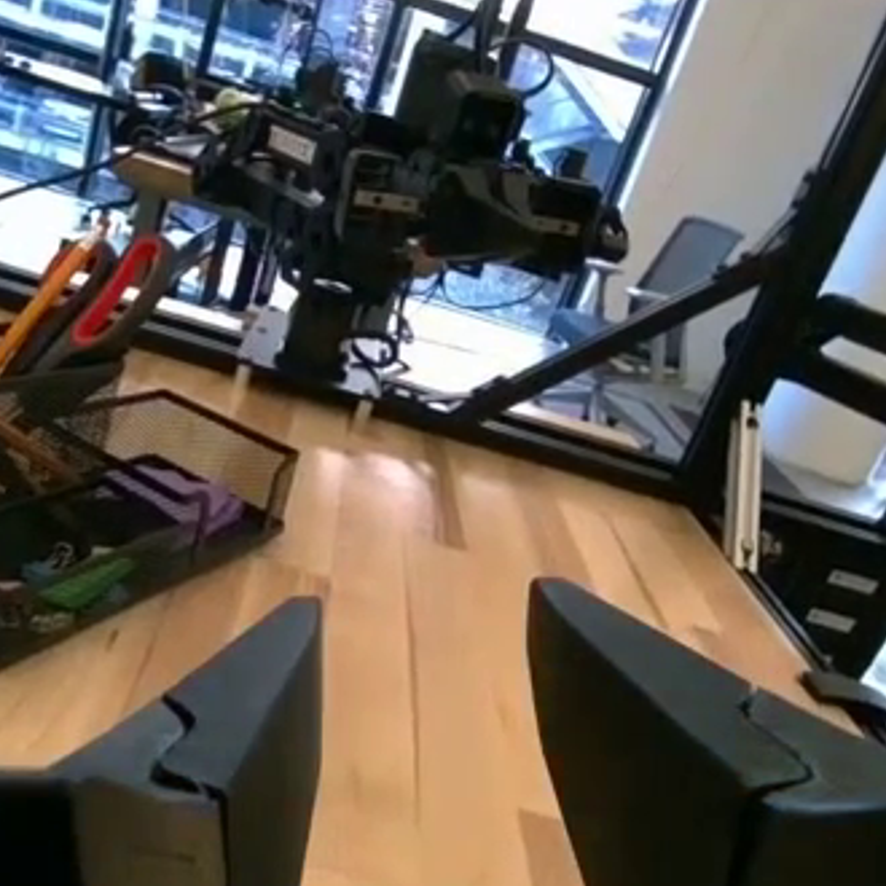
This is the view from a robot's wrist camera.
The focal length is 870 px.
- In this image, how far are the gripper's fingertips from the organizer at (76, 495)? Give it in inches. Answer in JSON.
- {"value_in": 13.4}
